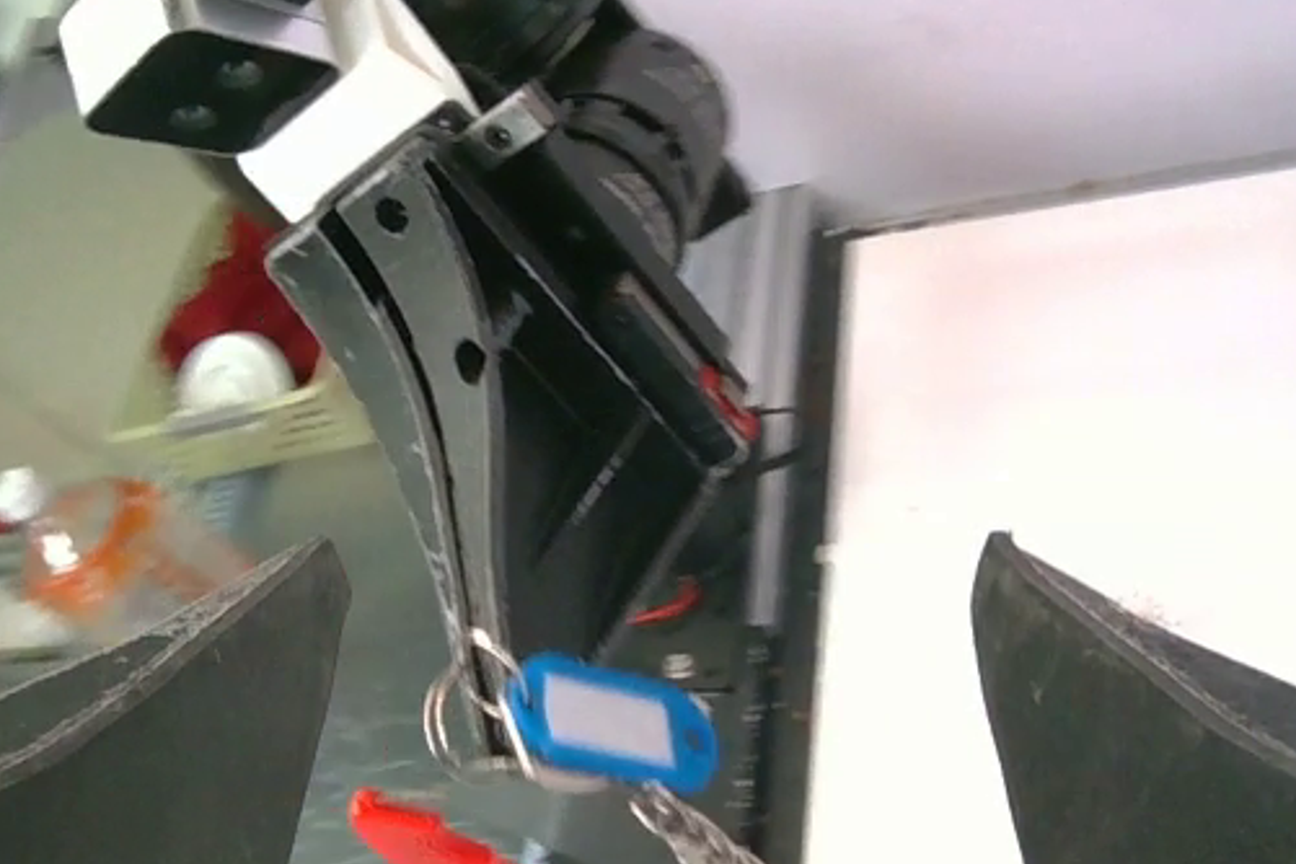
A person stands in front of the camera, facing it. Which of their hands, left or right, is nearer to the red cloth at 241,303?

right

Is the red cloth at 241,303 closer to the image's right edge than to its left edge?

no

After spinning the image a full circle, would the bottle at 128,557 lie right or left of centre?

left

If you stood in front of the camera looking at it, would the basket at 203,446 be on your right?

yes

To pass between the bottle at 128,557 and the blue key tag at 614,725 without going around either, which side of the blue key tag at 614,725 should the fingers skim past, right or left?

left

